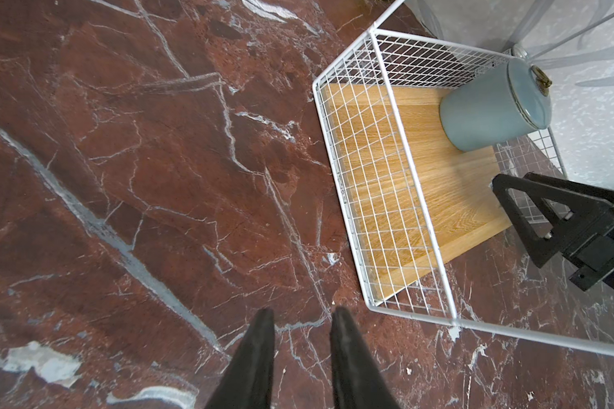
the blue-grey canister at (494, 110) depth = 301 millimetres
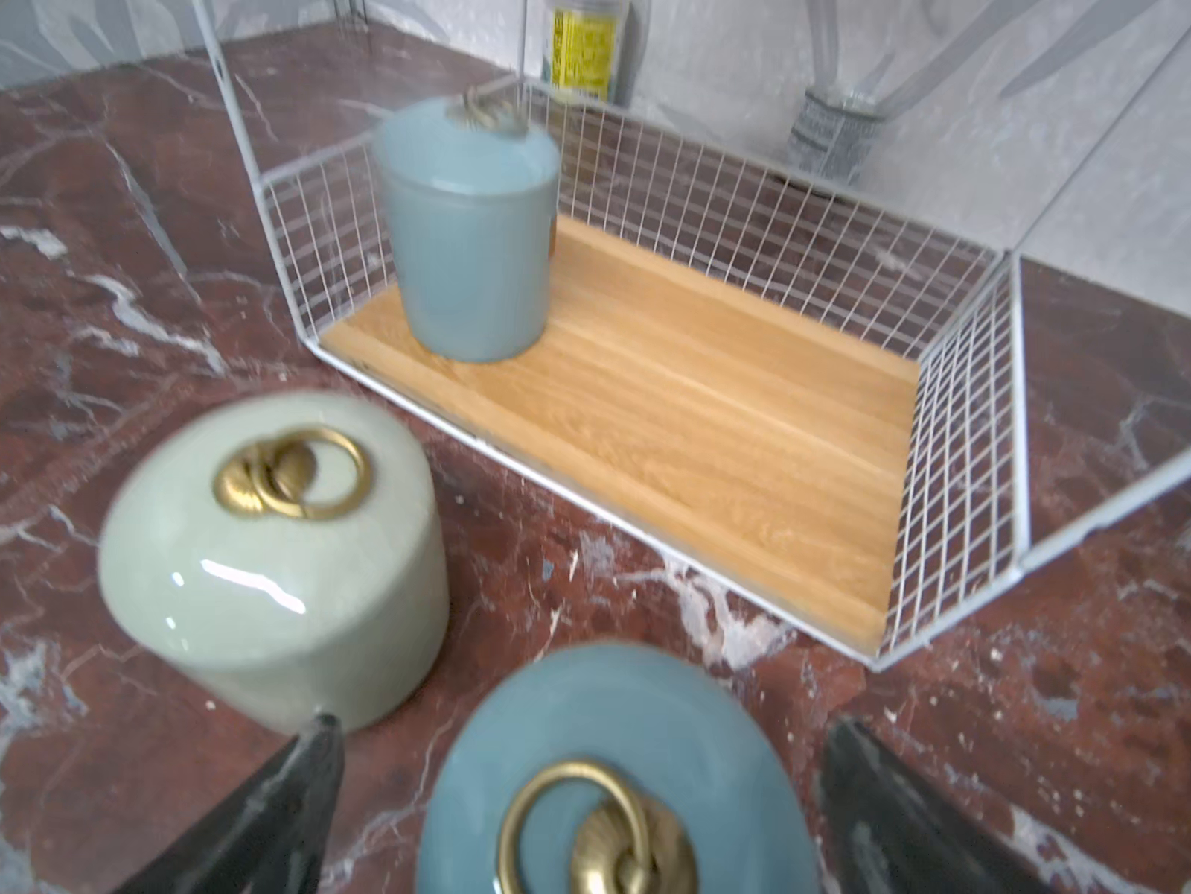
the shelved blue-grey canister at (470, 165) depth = 202 millimetres
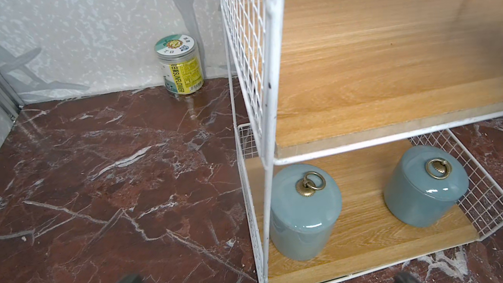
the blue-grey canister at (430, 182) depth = 299 millimetres
